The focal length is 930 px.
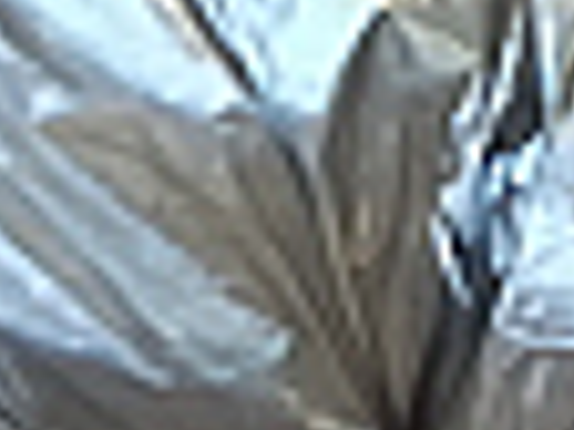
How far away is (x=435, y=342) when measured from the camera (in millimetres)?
128

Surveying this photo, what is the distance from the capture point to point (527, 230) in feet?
0.398

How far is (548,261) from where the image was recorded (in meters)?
0.119

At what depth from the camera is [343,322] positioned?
126 millimetres

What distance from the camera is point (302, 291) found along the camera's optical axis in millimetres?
125

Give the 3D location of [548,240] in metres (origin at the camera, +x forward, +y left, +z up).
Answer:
(0.120, -0.034, -0.003)

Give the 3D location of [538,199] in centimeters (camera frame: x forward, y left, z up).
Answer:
(12.2, -3.4, 0.2)

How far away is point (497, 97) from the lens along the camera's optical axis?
0.126 metres

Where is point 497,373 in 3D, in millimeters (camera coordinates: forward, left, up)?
(120, -28, -21)

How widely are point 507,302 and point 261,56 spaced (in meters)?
0.047

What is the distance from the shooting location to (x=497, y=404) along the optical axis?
0.120 m

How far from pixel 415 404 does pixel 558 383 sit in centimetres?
2.1

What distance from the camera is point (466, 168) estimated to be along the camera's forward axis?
127 millimetres

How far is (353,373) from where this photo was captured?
0.414 ft
